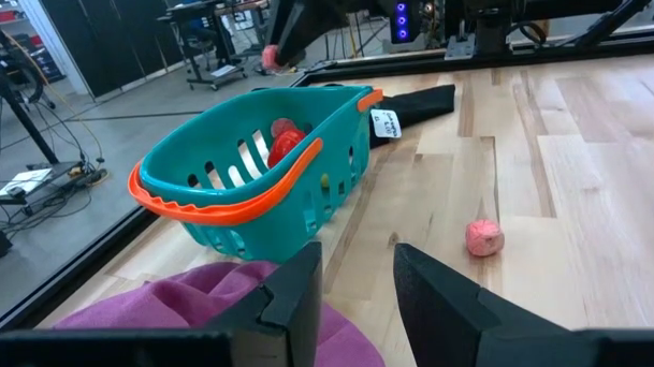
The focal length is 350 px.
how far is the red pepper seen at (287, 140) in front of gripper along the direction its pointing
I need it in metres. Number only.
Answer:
0.300
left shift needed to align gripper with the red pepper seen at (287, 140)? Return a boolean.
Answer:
true
